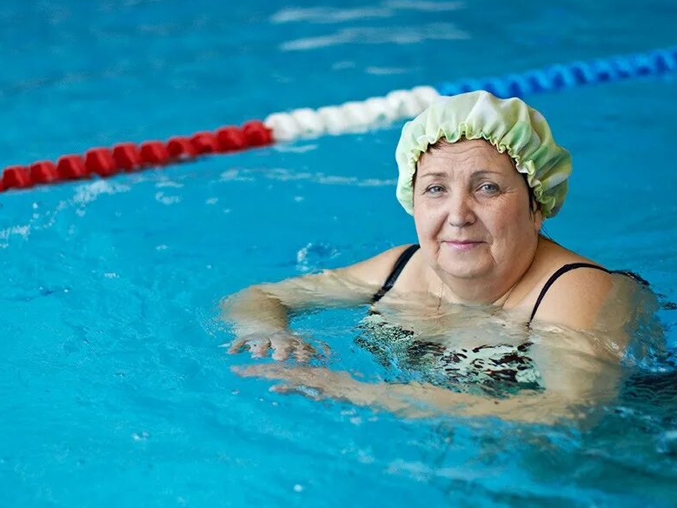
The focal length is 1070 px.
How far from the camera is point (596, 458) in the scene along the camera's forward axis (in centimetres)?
313

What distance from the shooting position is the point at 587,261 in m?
3.54

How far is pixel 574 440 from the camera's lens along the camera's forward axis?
10.3 feet

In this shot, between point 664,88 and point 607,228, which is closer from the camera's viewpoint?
point 607,228

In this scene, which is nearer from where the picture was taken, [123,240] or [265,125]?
[123,240]

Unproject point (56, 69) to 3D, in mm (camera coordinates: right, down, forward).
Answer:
(-2243, -1466, 8460)

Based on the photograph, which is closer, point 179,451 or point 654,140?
point 179,451

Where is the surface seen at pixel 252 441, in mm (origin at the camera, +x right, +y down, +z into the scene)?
(-278, 605, 3445)

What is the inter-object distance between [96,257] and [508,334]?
2.31m

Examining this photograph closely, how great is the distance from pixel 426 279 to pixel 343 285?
0.35 metres

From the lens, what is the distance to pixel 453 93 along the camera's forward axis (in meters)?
7.39

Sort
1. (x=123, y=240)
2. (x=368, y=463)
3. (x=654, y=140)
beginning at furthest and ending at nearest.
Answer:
(x=654, y=140) → (x=123, y=240) → (x=368, y=463)

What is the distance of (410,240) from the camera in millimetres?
5263

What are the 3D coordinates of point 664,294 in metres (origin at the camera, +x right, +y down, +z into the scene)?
(1.37, 0.17, 4.51)

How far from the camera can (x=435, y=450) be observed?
128 inches

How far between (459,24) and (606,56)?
1.55 m

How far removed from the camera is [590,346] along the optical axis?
329 cm

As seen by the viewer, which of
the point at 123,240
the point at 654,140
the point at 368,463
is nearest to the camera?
the point at 368,463

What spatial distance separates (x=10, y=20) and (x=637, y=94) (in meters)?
5.96

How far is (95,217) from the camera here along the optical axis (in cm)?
560

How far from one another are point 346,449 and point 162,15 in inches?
300

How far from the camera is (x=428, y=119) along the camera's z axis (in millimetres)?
3415

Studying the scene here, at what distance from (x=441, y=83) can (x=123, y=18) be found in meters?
3.73
